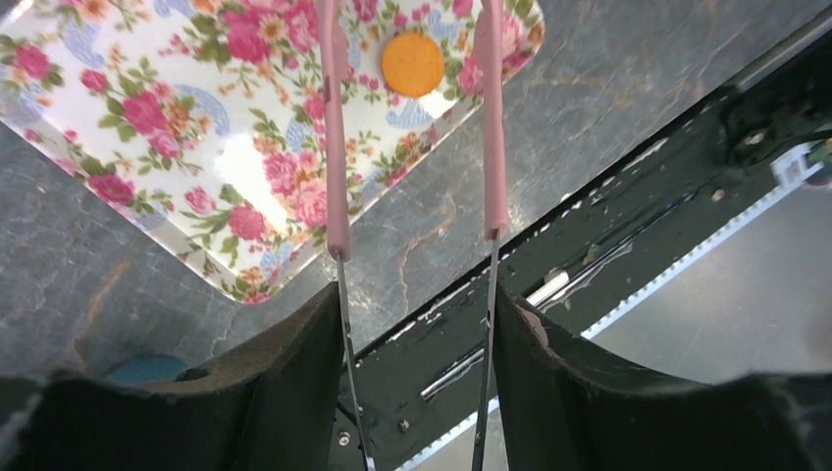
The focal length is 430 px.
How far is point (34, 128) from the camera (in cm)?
24.8
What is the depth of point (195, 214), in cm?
29.0
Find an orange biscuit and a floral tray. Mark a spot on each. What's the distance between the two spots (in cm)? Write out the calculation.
Orange biscuit: at (411, 56), depth ≈ 28.5 cm
Floral tray: at (160, 90), depth ≈ 26.4 cm
Offset across the image ≈ 16.0 cm
Depth offset = 28.5 - 26.4 = 2.1 cm
Straight-line distance = sqrt(offset across the image^2 + depth offset^2) = sqrt(16.0^2 + 2.1^2) = 16.1 cm
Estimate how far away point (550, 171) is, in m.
0.344
